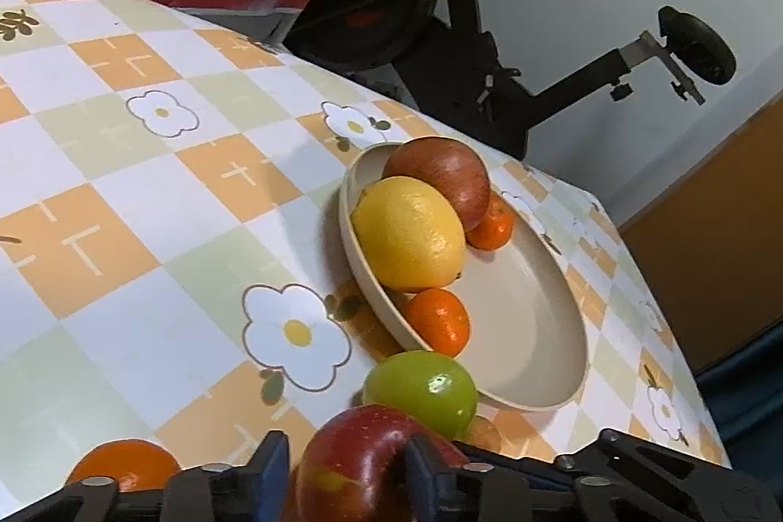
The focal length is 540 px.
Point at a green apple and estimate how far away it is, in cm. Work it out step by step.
Position in the image: (426, 384)
Opposite edges: (376, 366), (475, 410)
Size in the image = √((475 - 376)² + (410 - 366)²) = 108 px
Real size ≈ 4.6 cm
Distance from the camera = focal length · real size / size in the image = 540 · 4.6 / 108 = 23.0 cm
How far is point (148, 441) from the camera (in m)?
0.179
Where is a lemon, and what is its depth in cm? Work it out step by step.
Position in the image: (410, 231)
Opposite edges: (386, 178), (434, 287)
Size in the image = √((434 - 386)² + (287 - 178)²) = 119 px
Real size ≈ 5.9 cm
Distance from the camera = focal length · real size / size in the image = 540 · 5.9 / 119 = 26.8 cm
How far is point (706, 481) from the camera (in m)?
0.168
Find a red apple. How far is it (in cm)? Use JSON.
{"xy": [353, 505], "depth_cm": 15.5}
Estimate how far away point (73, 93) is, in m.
0.246
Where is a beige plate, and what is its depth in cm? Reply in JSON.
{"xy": [526, 355], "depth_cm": 33.6}
